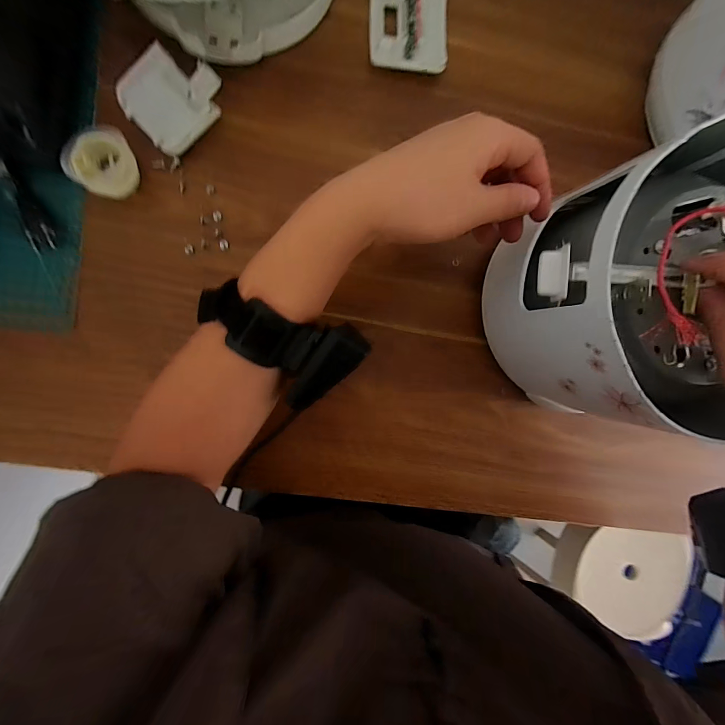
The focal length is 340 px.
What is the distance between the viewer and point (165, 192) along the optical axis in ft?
0.979

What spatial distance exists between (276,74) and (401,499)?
16.86 inches

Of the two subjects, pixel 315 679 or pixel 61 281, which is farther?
pixel 61 281

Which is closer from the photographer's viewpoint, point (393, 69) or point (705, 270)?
point (705, 270)

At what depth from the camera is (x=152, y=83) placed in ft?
0.961

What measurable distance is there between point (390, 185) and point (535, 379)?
23.2 centimetres

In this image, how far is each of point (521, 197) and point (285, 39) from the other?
28.0 centimetres

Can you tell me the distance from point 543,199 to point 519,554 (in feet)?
4.034

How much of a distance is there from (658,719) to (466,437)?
0.666ft

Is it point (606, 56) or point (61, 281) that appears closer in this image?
point (61, 281)

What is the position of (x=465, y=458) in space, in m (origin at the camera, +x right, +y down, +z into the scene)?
(0.103, 0.096, 0.337)

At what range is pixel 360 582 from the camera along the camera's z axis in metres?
0.258

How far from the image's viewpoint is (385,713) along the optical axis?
0.173m

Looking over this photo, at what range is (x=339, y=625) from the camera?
21.3cm

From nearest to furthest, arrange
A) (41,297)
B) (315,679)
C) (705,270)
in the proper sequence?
(315,679)
(705,270)
(41,297)

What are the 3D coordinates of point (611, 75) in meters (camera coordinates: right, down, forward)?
(0.261, -0.302, 0.353)

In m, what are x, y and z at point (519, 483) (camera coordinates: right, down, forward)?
(0.158, 0.121, 0.338)

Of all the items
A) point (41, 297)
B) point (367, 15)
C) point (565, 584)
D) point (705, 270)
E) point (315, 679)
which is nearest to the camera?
point (315, 679)

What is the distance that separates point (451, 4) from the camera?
33.7 centimetres

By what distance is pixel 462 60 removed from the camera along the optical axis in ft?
1.105

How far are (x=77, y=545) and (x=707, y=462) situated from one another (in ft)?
1.727

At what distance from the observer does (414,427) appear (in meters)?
0.337

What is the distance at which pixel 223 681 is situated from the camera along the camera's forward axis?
0.529ft
